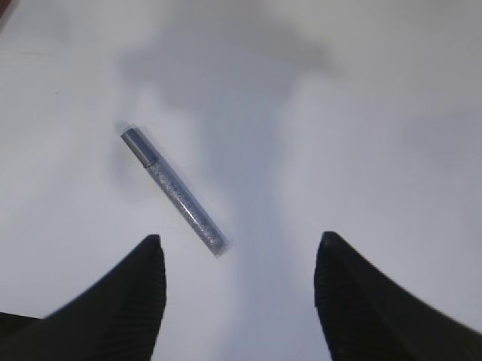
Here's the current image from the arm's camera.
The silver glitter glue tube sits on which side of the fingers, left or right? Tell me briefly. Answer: Compared with the jaws, the silver glitter glue tube is off to the left.
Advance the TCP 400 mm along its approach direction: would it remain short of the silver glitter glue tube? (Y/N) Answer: N
